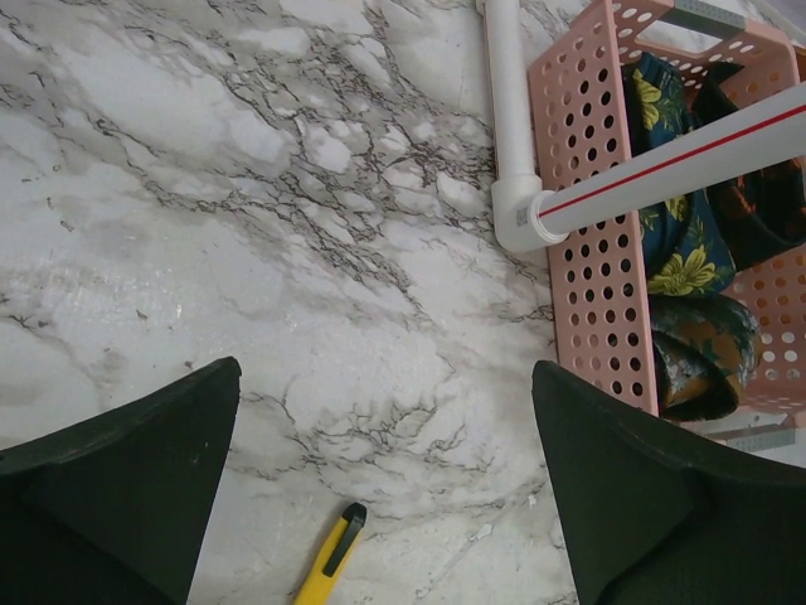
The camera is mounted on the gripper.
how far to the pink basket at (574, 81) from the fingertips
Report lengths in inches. 10.6
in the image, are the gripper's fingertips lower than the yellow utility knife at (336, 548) no
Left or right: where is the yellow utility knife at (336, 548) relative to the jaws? left
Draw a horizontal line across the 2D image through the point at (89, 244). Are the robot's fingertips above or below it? below
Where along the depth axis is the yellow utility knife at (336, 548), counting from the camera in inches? 10.4
